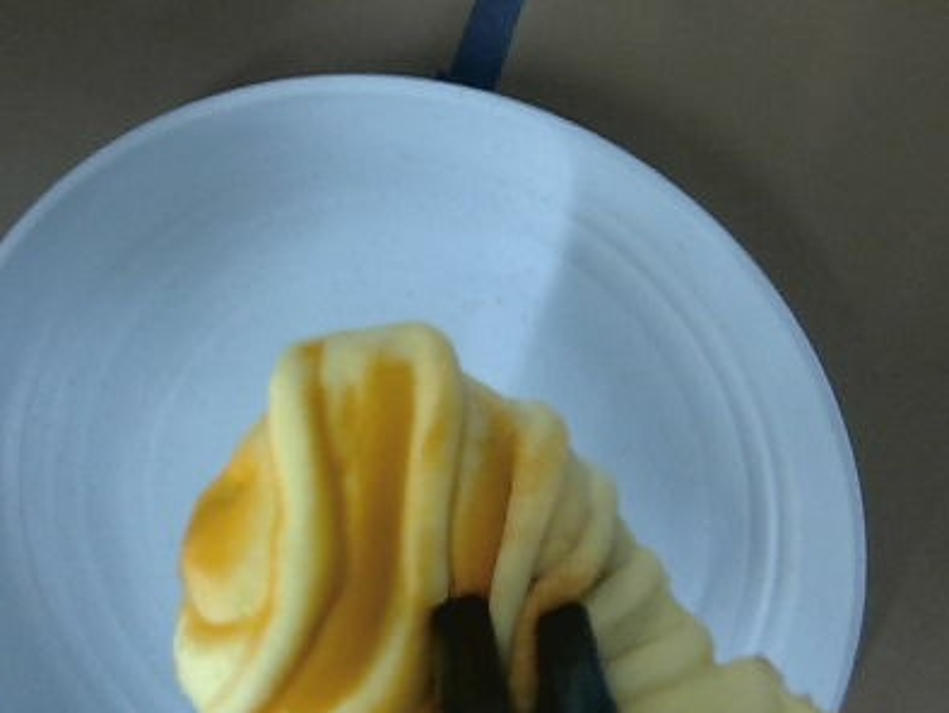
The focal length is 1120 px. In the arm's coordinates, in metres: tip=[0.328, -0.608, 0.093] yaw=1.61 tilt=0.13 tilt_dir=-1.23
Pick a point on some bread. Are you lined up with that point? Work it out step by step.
Bread: pixel (376, 562)
Where the gripper would land: (536, 470)
Gap right in the image ≈ -0.017 m
Gap up in the image ≈ 0.022 m, after correcting for the viewing angle (in raw pixels, the point is below the landing spot)
Image right, in the arm's axes = (cos(yaw), sin(yaw)) = (cos(1.61), sin(1.61)) = (-0.039, 0.999)
Image up, in the arm's axes = (-sin(yaw), cos(yaw)) = (-0.999, -0.039)
Move = gap right * image right + gap up * image up = -0.017 * (-0.039, 0.999) + 0.022 * (-0.999, -0.039) = (-0.021, -0.018) m
Target = tip + move = (0.328, -0.608) + (-0.021, -0.018) = (0.307, -0.626) m
Length of the move = sqrt((-0.021)^2 + (-0.018)^2) = 0.028 m
Lined up (within 0.02 m)? 0.028 >= 0.02, so no
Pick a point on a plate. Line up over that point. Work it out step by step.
Plate: pixel (112, 391)
Where the gripper would land: (536, 470)
Gap right in the image ≈ -0.096 m
Gap up in the image ≈ 0.020 m
Image right, in the arm's axes = (cos(yaw), sin(yaw)) = (cos(1.61), sin(1.61)) = (-0.039, 0.999)
Image up, in the arm's axes = (-sin(yaw), cos(yaw)) = (-0.999, -0.039)
Move = gap right * image right + gap up * image up = -0.096 * (-0.039, 0.999) + 0.020 * (-0.999, -0.039) = (-0.016, -0.097) m
Target = tip + move = (0.328, -0.608) + (-0.016, -0.097) = (0.312, -0.705) m
Length of the move = sqrt((-0.016)^2 + (-0.097)^2) = 0.098 m
Lined up before the move (within 0.02 m)? 0.098 >= 0.02, so no
